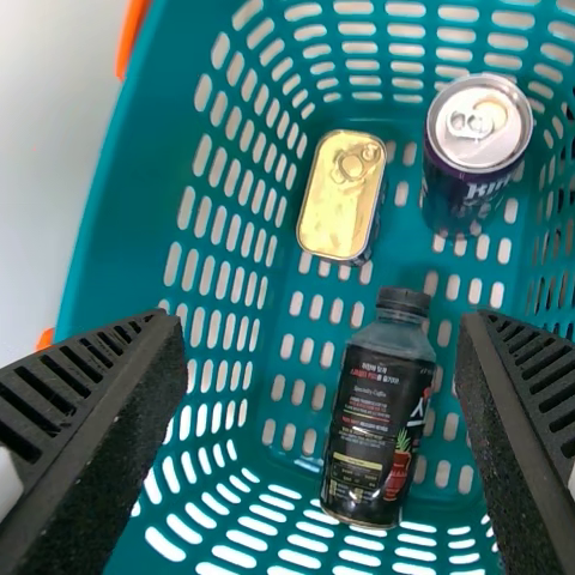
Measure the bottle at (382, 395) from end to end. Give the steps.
True span ≈ 16.0 cm
Opposite edges: (357, 524), (404, 289)
Span in pixels = sqrt((404 - 357)^2 + (524 - 289)^2) = 240 px
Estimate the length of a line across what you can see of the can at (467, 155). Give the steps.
True span ≈ 5.1 cm
Opposite edges: (424, 152), (522, 159)
Span in pixels = sqrt((522 - 424)^2 + (159 - 152)^2) = 98 px
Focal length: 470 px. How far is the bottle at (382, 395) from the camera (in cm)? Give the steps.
Depth = focal length * true span / span in pixels = 470 * 16.0 / 240 = 31.3 cm
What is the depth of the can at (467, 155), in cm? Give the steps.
Depth = focal length * true span / span in pixels = 470 * 5.1 / 98 = 24.5 cm
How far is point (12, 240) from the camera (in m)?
0.360
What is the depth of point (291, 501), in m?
0.339
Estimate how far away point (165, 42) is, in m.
0.232
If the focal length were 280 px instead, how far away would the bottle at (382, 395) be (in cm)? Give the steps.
Depth = focal length * true span / span in pixels = 280 * 16.0 / 240 = 18.7 cm
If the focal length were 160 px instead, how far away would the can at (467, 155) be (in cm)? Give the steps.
Depth = focal length * true span / span in pixels = 160 * 5.1 / 98 = 8.3 cm
